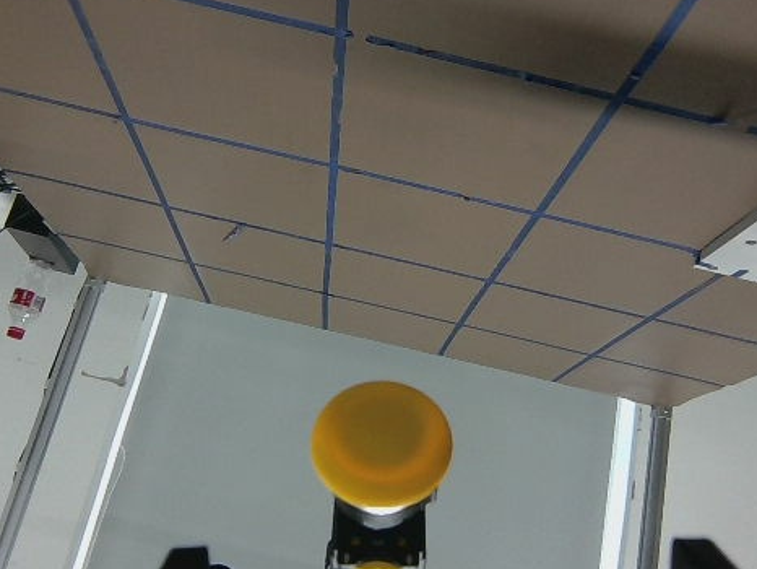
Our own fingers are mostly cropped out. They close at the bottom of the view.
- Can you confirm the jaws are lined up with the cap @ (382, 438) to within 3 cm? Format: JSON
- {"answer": true}
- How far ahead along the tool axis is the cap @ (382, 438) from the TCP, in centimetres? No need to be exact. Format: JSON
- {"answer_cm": 5}
